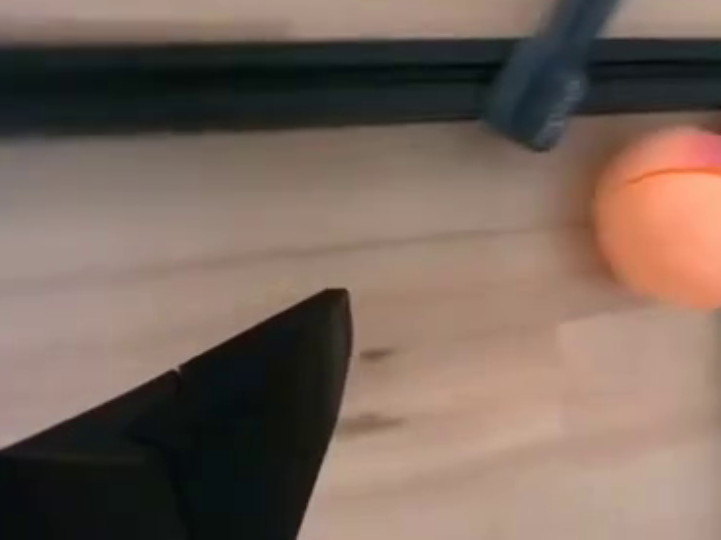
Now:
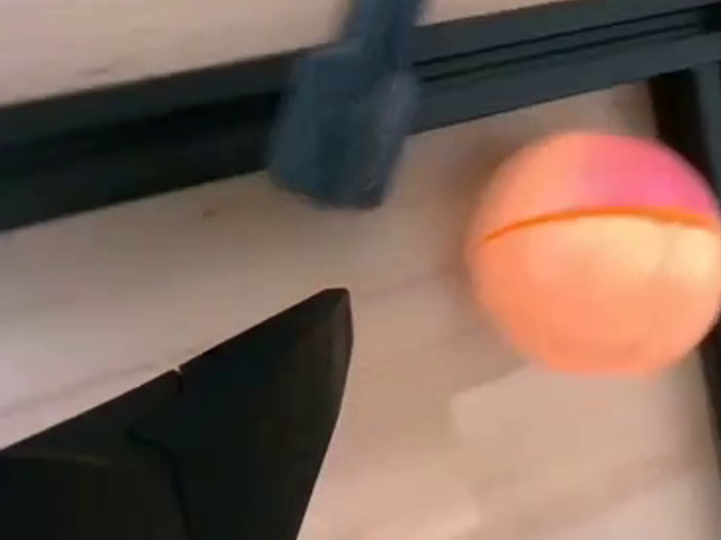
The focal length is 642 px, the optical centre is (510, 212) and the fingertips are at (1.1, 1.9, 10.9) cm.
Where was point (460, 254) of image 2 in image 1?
[585, 210]
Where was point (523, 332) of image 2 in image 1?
[634, 257]
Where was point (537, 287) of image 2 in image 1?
[652, 220]
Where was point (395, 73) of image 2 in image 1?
[580, 63]
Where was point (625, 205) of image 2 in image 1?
out of view
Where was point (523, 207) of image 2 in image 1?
[646, 166]
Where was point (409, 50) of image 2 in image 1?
[587, 52]
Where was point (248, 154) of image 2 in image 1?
[459, 105]
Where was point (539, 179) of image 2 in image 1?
[657, 151]
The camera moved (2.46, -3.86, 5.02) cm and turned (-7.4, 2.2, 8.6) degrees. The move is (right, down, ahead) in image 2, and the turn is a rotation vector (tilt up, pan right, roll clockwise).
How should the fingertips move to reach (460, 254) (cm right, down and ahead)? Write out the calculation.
Match in image 1: (585, 210)
Lens distortion: small
With the camera's turn undone = (585, 210) rotated by (7.4, -2.2, -8.6) degrees = (553, 118)
Disparity in y = 118 - 254 = -136 px
Pixels from centre = 118 - 212 = -94 px
Depth = (focal length · move down - pixels from centre · move ahead) / disparity = (642 · (-3.86) - (-94) · 5.02) / (-136) = (-2478.12 - (-471.88)) / (-136) = -2006.24 / (-136) = 14.8 cm
Right of the camera = (x - centre x) · depth / focal length = (460 - 510) · 14.8 / 642 = -1.2 cm
Down from the camera = (y - centre y) · depth / focal length = (254 - 212) · 14.8 / 642 = 1.0 cm
Offset = (right, down, depth) - fingertips = (-1.2, 1.0, 14.8) - (1.1, 1.9, 10.9) = (-2.3, -0.9, 3.9) cm
Between the fingers? no
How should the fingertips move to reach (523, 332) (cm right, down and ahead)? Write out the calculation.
Match in image 1: (634, 257)
Lens distortion: small
With the camera's turn undone = (634, 257) rotated by (7.4, -2.2, -8.6) degrees = (608, 157)
Disparity in y = 157 - 332 = -175 px
Pixels from centre = 157 - 212 = -55 px
Depth = (focal length · move down - pixels from centre · move ahead) / disparity = (642 · (-3.86) - (-55) · 5.02) / (-175) = (-2478.12 - (-276.1)) / (-175) = -2202.02 / (-175) = 12.6 cm
Right of the camera = (x - centre x) · depth / focal length = (523 - 510) · 12.6 / 642 = 0.3 cm
Down from the camera = (y - centre y) · depth / focal length = (332 - 212) · 12.6 / 642 = 2.4 cm
Offset = (right, down, depth) - fingertips = (0.3, 2.4, 12.6) - (1.1, 1.9, 10.9) = (-0.8, 0.5, 1.7) cm
Between the fingers? maybe
